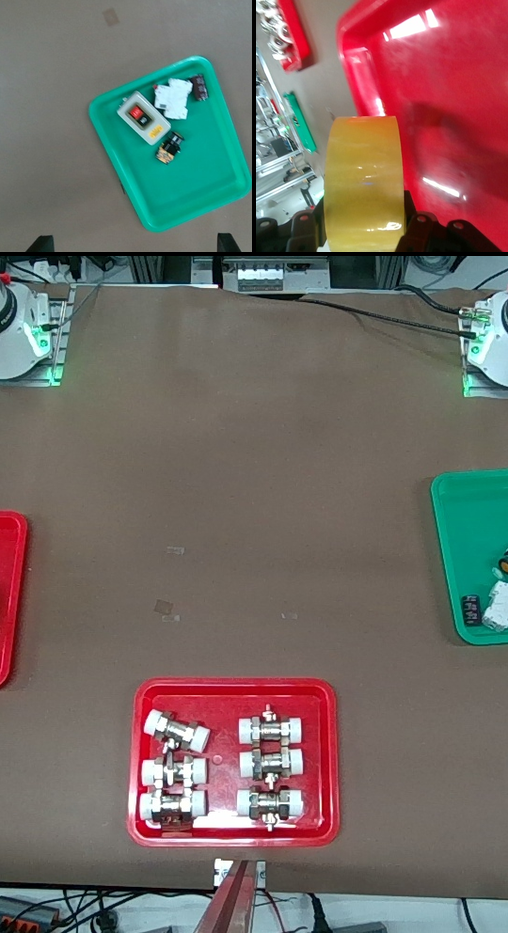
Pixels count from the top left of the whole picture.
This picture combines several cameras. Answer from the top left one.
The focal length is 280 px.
What is the distance between the camera and the green tray at (202, 189)?
approx. 0.61 m

What is the distance between the camera and the spot at (51, 43)?
approx. 0.55 m

What is the distance between the camera and the spot at (145, 95)?
approx. 0.56 m

